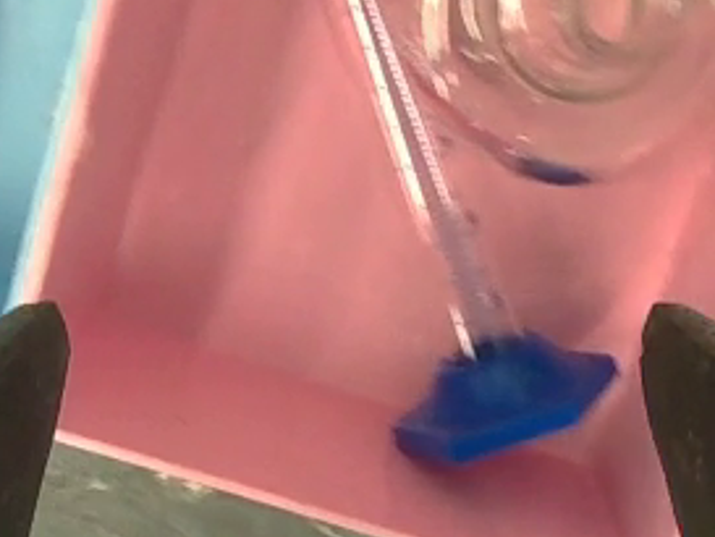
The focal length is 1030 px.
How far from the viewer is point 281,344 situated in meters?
0.286

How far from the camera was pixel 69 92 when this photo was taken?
201mm

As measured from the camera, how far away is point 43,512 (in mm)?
307

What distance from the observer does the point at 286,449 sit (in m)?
0.244

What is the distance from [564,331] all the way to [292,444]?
0.083 m

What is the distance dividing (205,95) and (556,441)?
13.4cm

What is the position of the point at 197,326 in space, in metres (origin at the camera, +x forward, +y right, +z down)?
(0.286, -0.044, 0.016)

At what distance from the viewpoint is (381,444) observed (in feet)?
0.857

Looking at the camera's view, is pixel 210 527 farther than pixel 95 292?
Yes

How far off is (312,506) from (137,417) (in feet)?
0.150

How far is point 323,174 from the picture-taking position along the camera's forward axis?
0.274m

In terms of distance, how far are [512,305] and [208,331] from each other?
0.275 feet

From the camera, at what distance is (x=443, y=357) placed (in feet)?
0.935

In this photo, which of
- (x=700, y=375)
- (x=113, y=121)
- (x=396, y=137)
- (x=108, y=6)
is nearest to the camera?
(x=700, y=375)

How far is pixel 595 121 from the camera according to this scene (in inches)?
8.45

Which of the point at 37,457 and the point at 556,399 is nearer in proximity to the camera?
the point at 37,457

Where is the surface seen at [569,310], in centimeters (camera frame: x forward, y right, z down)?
(27.9, 5.8, 1.1)

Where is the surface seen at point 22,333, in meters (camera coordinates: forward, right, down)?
(0.134, -0.043, 0.008)

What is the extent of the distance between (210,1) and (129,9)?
57 millimetres

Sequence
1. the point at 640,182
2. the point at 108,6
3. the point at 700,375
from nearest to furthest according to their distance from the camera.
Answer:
the point at 700,375
the point at 108,6
the point at 640,182

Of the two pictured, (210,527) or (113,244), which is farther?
(210,527)

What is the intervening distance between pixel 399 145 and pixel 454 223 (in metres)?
0.024

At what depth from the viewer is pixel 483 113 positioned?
22.0 centimetres
